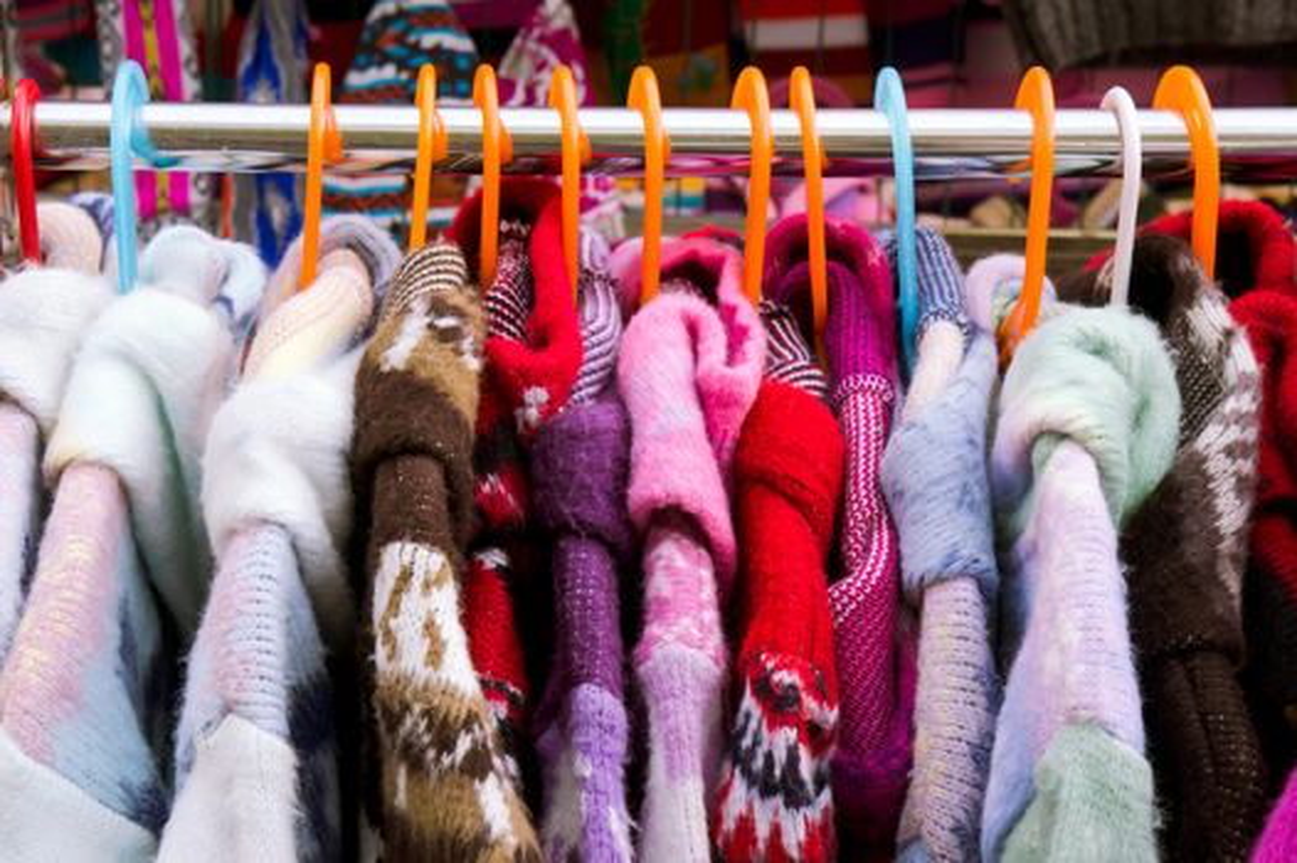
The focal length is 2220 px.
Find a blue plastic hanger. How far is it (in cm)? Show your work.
Location: (903, 208)
Edges: (891, 67), (913, 368)
Apparent size = sqrt((913 - 891)^2 + (368 - 67)^2) = 302 px
Actual size ≈ 11.8 cm
Depth = focal length * actual size / apparent size = 2220 * 11.8 / 302 = 86.7 cm
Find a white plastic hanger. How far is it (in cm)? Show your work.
Location: (1128, 191)
Edges: (1123, 304), (1125, 89)
Apparent size = sqrt((1125 - 1123)^2 + (304 - 89)^2) = 215 px
Actual size ≈ 8.2 cm
Depth = focal length * actual size / apparent size = 2220 * 8.2 / 215 = 84.7 cm
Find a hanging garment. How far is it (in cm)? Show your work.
Location: (864, 528)
Edges: (839, 223), (883, 854)
Apparent size = sqrt((883 - 839)^2 + (854 - 223)^2) = 633 px
Actual size ≈ 22.3 cm
Depth = focal length * actual size / apparent size = 2220 * 22.3 / 633 = 78.2 cm
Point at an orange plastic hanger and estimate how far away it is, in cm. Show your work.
Location: (1036, 210)
Edges: (1007, 363), (1044, 70)
Apparent size = sqrt((1044 - 1007)^2 + (363 - 70)^2) = 295 px
Actual size ≈ 11.4 cm
Depth = focal length * actual size / apparent size = 2220 * 11.4 / 295 = 85.8 cm
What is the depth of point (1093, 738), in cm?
68.2
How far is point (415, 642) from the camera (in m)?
0.69
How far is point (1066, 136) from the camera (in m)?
0.86
